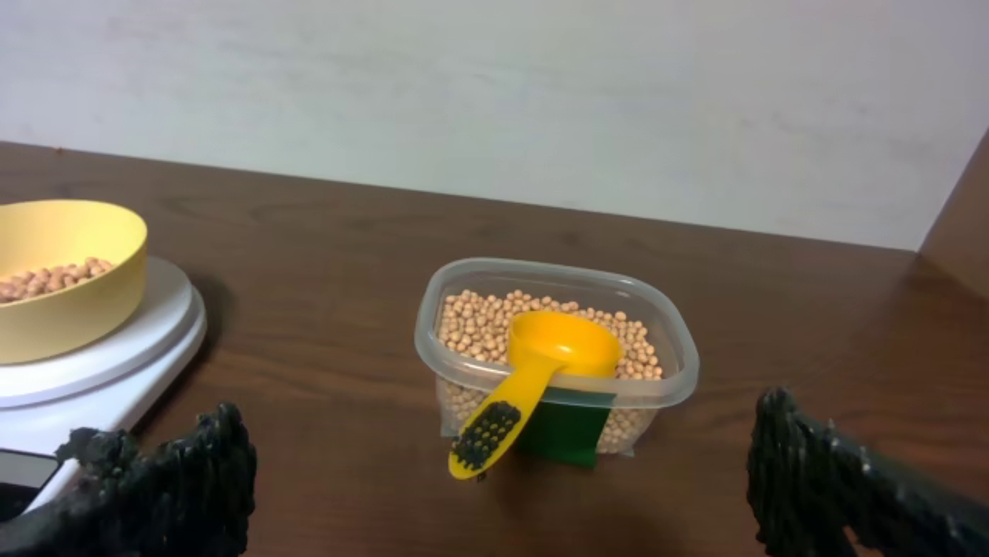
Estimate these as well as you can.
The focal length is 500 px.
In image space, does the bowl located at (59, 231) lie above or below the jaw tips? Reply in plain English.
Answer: The bowl located at (59, 231) appears above the jaw tips in the photo.
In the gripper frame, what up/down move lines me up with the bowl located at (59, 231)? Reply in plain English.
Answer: The gripper should go 37 millimetres down.
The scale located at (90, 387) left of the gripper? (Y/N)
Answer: Y
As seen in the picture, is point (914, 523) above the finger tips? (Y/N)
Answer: N.
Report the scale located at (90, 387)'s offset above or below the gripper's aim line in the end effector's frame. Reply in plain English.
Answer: It's 98 millimetres down in the gripper's frame.
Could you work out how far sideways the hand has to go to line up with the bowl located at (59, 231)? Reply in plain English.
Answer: About 282 millimetres left, I think.
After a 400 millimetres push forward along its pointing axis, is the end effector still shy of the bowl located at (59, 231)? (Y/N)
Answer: N
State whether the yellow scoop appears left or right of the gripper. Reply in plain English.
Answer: From what I can see, right.
